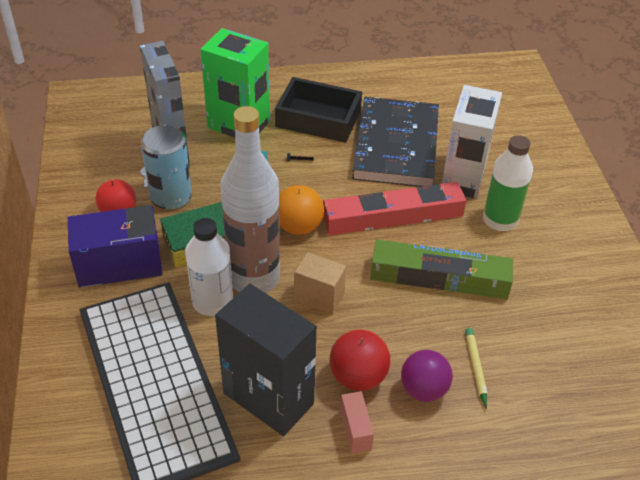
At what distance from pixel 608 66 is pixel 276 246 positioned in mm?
1844

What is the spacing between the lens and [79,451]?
107.8 centimetres

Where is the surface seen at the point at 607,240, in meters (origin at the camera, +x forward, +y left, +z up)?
(1.343, -0.442, -0.001)

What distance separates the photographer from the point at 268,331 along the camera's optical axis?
39.40 inches

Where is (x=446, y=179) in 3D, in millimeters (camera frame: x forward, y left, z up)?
(1387, -201, 96)

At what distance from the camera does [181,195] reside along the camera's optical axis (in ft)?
4.42

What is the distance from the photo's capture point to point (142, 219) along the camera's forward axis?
4.068ft

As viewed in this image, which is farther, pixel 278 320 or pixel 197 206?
pixel 197 206

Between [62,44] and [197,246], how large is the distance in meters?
1.79

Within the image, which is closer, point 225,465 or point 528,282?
point 225,465

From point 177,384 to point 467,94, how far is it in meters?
0.62

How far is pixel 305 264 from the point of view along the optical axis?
3.974 feet

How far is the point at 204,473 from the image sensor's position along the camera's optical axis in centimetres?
105.7

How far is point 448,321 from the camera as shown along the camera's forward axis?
1229 mm

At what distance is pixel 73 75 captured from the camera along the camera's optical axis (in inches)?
102.25

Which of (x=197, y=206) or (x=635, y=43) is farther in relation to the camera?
(x=635, y=43)

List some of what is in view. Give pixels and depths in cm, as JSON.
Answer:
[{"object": "box", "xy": [114, 246], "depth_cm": 120.8}]

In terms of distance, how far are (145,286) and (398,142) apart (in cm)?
48.7
